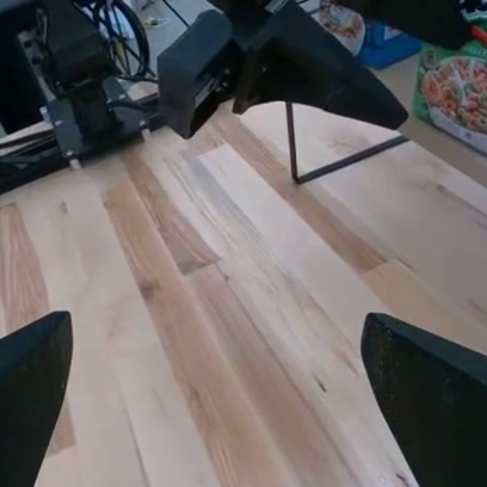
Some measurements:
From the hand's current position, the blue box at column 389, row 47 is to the right.
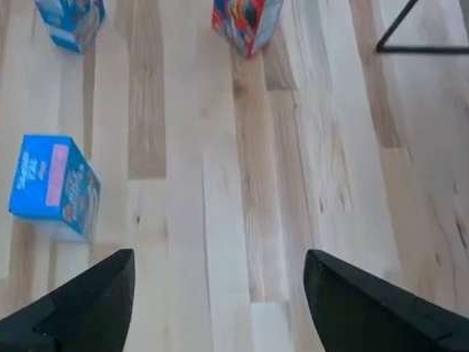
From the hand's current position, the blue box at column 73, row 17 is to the left.
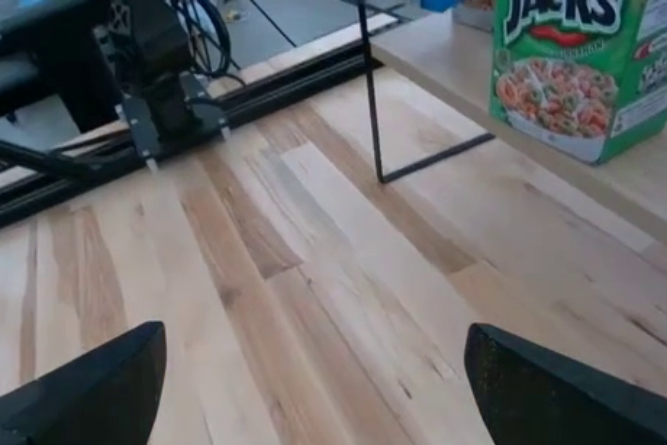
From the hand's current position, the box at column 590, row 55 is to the right.
